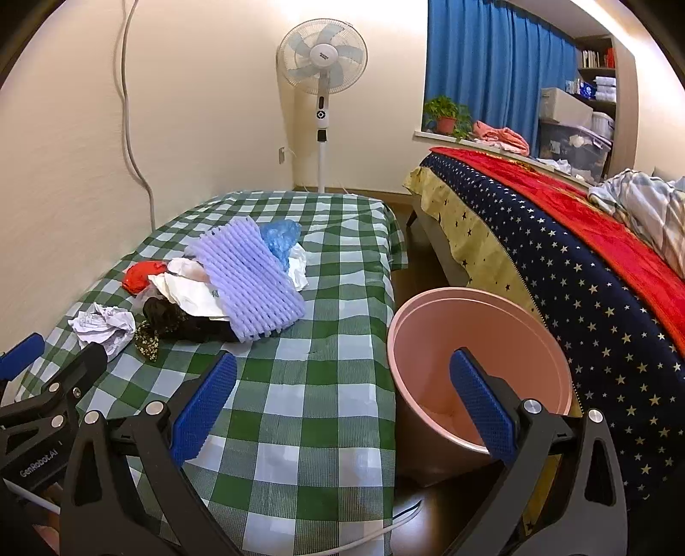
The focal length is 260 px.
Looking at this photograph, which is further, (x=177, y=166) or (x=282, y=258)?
(x=177, y=166)

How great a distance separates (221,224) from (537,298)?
0.588 metres

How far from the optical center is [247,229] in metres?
0.291

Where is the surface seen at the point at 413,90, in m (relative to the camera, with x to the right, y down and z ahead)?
(0.425, -1.131, 1.224)

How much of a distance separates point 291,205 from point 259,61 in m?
0.775

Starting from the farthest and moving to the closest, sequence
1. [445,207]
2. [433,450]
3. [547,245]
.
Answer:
[445,207], [547,245], [433,450]

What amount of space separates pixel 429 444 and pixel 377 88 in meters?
1.647

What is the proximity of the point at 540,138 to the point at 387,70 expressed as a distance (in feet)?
5.466

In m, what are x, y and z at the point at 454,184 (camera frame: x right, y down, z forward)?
(0.329, -0.285, 0.689)

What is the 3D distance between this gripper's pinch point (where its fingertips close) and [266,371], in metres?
0.123

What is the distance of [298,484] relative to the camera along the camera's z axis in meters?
0.138

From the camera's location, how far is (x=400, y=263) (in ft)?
2.153

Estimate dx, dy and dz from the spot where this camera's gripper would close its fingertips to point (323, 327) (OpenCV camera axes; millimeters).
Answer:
(-21, 12, 142)

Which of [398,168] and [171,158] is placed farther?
[398,168]

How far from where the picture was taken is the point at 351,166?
4.993 feet

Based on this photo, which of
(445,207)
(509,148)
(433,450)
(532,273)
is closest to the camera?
(433,450)

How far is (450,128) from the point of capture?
1.506m

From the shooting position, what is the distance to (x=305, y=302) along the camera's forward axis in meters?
0.300

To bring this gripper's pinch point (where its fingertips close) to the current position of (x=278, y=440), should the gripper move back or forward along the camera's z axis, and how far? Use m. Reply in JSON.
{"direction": "forward", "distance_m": 0.036}

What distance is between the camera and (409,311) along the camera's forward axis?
0.323 meters

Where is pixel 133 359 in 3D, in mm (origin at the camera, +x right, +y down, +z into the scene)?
(-224, 84, 208)

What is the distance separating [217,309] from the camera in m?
0.238

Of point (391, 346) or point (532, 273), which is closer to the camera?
point (391, 346)

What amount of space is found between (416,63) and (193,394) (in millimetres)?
1758

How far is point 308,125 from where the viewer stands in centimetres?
138.9

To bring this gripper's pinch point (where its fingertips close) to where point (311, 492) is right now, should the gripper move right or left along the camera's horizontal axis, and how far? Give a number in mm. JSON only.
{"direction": "left", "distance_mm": 22}

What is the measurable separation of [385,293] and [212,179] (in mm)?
641
